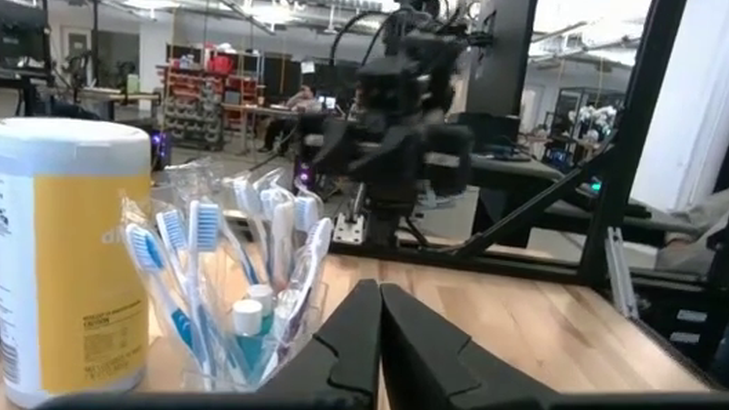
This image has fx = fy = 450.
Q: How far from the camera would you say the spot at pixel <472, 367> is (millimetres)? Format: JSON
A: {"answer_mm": 65}
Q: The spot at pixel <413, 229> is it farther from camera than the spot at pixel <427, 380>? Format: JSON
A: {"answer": true}
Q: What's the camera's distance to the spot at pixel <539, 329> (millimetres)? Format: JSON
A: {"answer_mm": 624}
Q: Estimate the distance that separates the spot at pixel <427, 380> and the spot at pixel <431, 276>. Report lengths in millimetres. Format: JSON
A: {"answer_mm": 710}
